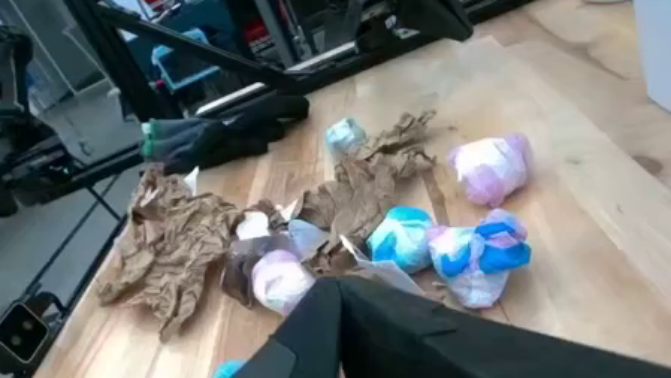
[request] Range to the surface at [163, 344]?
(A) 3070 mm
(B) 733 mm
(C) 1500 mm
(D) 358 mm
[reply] D
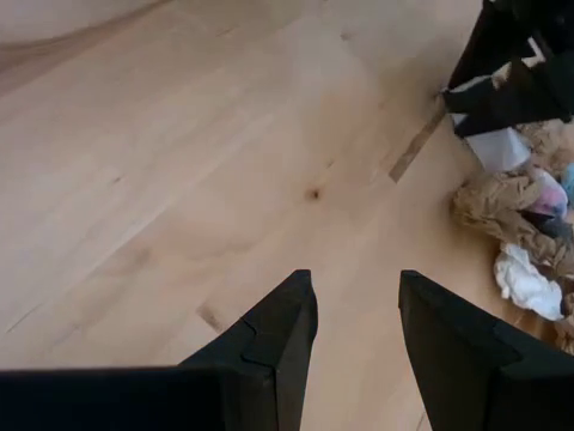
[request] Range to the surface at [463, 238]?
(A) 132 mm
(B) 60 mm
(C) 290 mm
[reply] C
